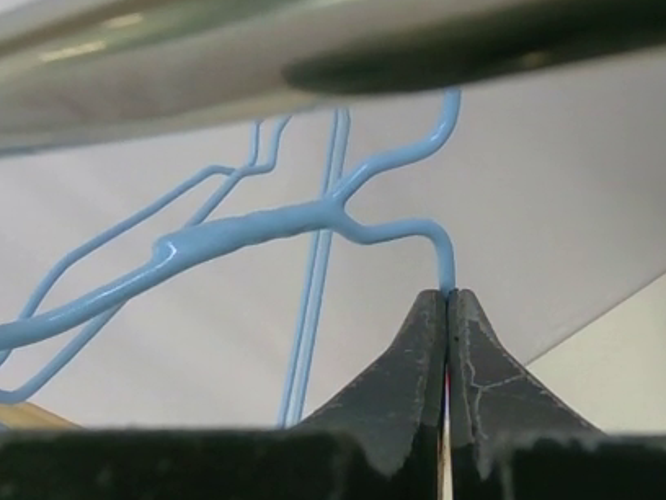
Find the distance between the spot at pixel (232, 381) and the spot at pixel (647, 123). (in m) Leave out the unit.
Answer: 0.393
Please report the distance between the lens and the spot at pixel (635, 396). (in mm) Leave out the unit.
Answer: 579
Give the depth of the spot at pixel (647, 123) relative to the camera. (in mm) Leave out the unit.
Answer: 519
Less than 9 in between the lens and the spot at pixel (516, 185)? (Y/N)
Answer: N
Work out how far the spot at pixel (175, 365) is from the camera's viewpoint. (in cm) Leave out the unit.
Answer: 57.6
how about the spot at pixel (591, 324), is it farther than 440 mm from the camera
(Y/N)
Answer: Y
